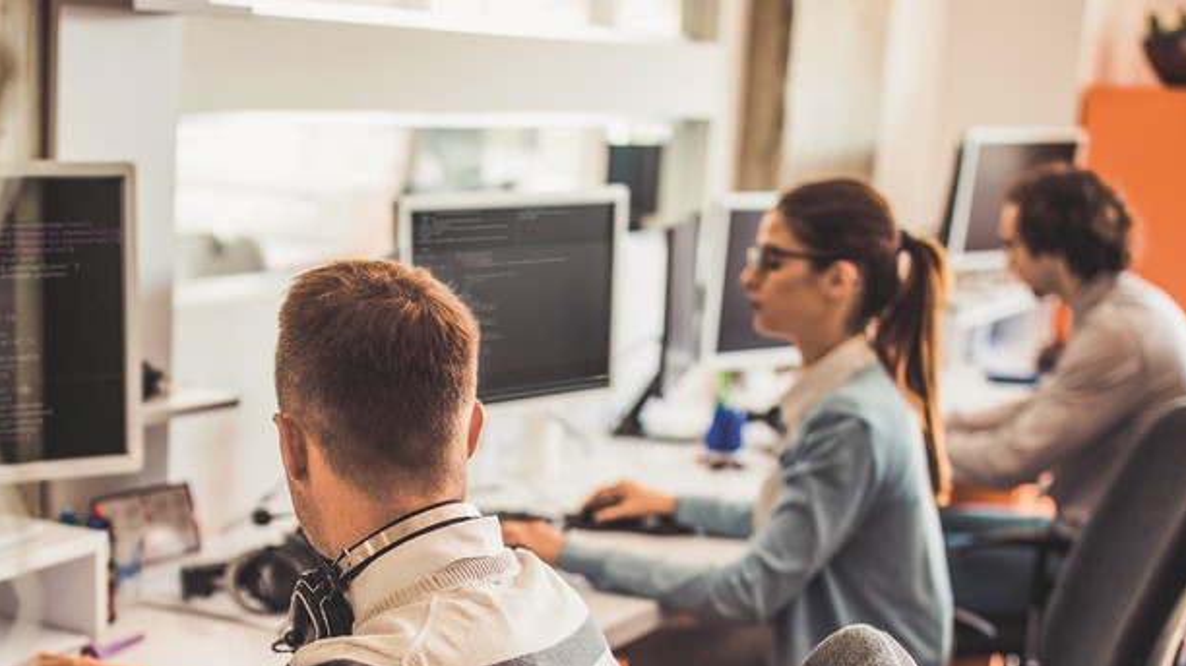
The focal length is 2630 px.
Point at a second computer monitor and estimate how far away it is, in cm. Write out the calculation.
Position in the image: (526, 279)
Opposite edges: (452, 194), (611, 386)
Span in the image = sqrt((611 - 452)^2 + (386 - 194)^2) = 249 px
Real span: about 39.5 cm
Depth = focal length * real span / span in the image = 2630 * 39.5 / 249 = 417.2 cm
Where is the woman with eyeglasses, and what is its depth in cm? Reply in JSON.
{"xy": [807, 506], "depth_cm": 366.1}
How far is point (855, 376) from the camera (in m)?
3.717
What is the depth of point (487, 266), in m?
4.070
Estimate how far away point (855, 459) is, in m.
3.624
